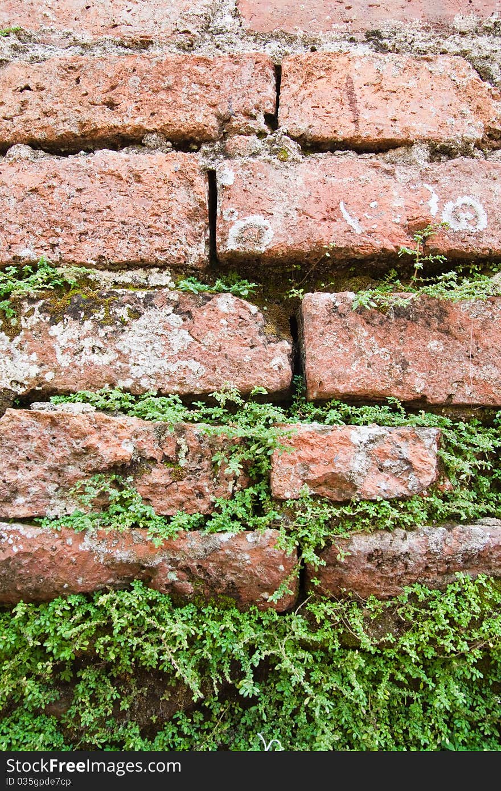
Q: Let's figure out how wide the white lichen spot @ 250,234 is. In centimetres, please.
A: Around 4.0 cm
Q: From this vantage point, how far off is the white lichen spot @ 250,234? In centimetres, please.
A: Around 50.7 cm
